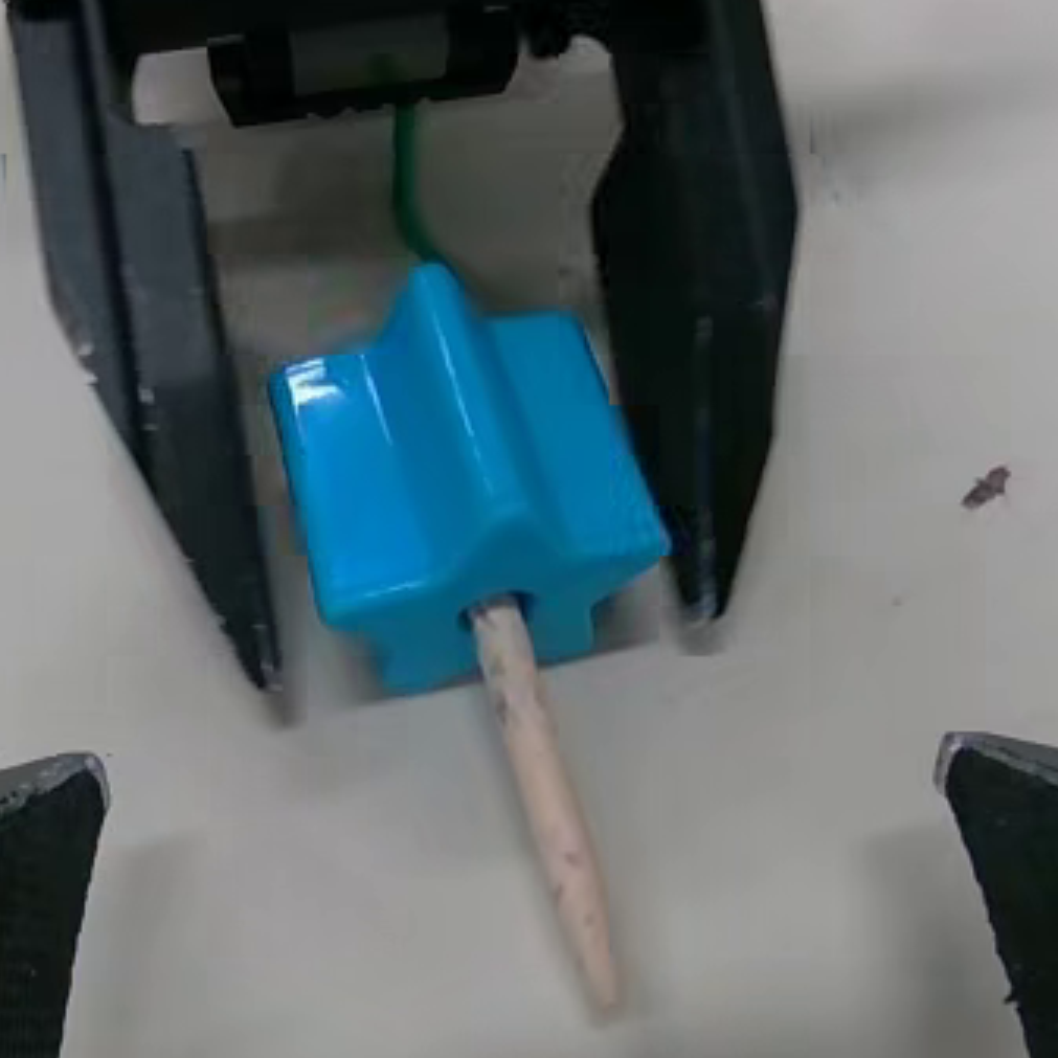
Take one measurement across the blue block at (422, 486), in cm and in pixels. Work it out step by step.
Actual span ≈ 3.3 cm
Edge pixels: (301, 533), (618, 412)
Apparent span = √((618 − 301)² + (533 − 412)²) = 339 px
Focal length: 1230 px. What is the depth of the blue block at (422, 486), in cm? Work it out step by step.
Depth = focal length × actual span ÷ apparent span = 1230 × 3.3 ÷ 339 = 12.0 cm
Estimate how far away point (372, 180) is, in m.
0.16
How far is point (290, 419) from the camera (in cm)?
12.2
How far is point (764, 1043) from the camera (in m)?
0.11
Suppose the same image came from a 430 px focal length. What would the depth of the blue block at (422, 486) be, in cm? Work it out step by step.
Depth = focal length × actual span ÷ apparent span = 430 × 3.3 ÷ 339 = 4.2 cm
